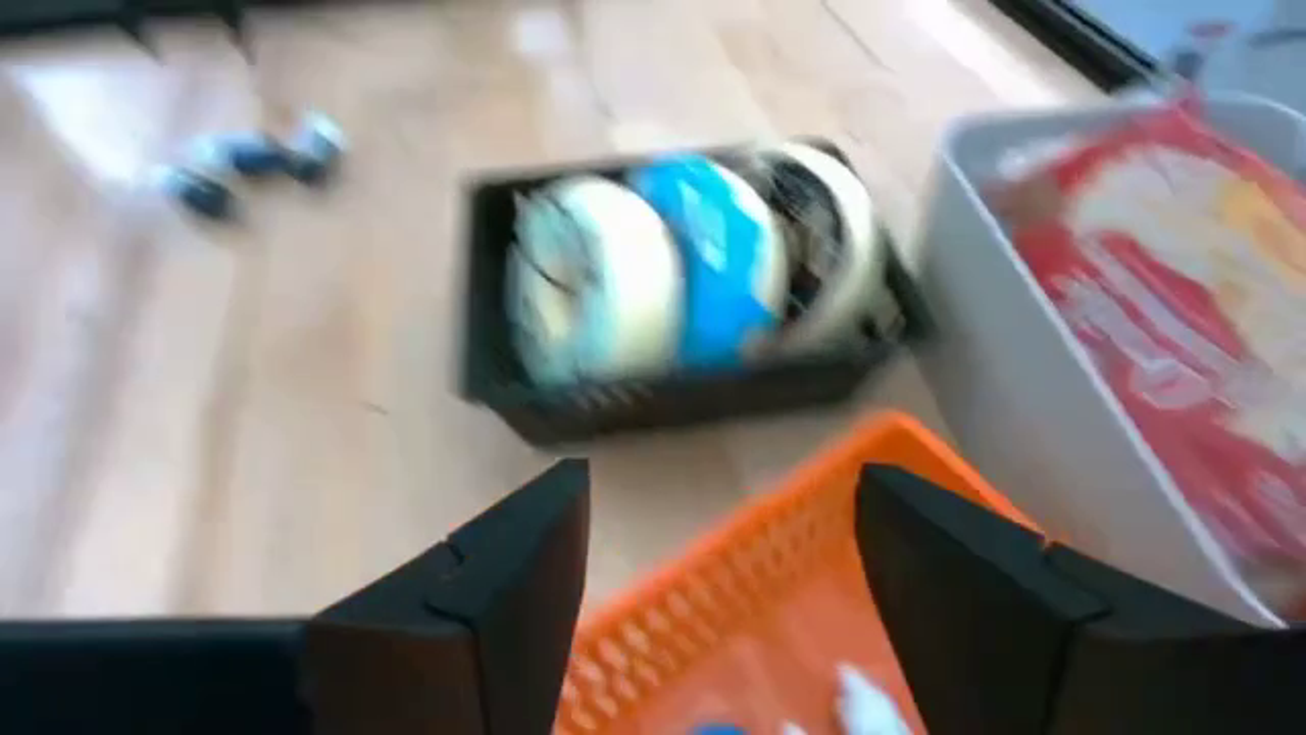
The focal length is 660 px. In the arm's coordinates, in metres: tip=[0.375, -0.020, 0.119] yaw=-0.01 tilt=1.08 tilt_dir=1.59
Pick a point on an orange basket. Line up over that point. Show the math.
Orange basket: at (756, 595)
Where the gripper would land: (712, 684)
Error right in the picture ≈ 0.014 m
Error up in the picture ≈ 0.020 m
Picture right, in the arm's axes = (cos(yaw), sin(yaw)) = (cos(-0.01), sin(-0.01)) = (1.000, -0.010)
Picture up, in the arm's axes = (-sin(yaw), cos(yaw)) = (0.010, 1.000)
Move = error right · picture right + error up · picture up = 0.014 · (1.000, -0.010) + 0.020 · (0.010, 1.000) = (0.014, 0.020) m
Goal = tip + move = (0.375, -0.020) + (0.014, 0.020) = (0.389, 0.000) m
Length of the move = √(0.014² + 0.020²) = 0.024 m
Lined up to begin with (within 0.02 m)? 0.024 ≥ 0.02, so no
